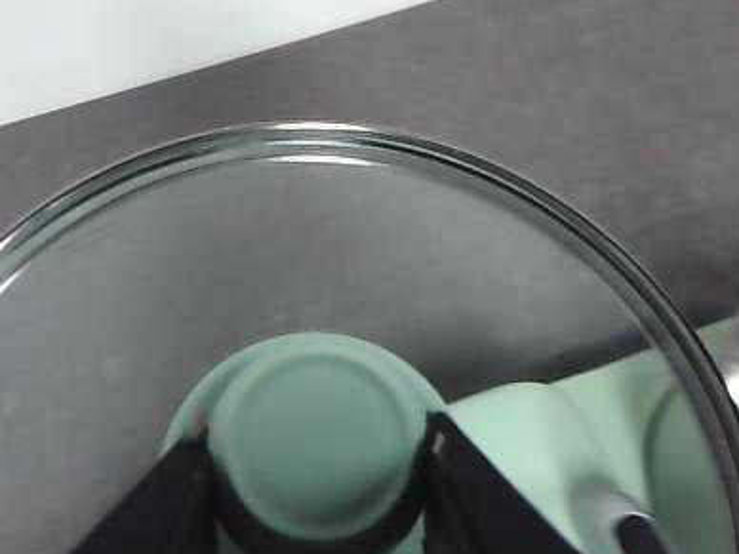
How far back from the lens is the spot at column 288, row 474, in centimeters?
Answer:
roughly 10.9 cm
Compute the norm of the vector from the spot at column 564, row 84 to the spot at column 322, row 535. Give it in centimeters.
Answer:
roughly 54.6 cm
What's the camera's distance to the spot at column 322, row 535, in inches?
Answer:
roughly 4.2 in
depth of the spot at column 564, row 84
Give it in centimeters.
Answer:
roughly 60.6 cm
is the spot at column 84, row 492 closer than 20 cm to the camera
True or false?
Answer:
false
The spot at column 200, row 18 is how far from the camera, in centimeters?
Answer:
roughly 57.3 cm
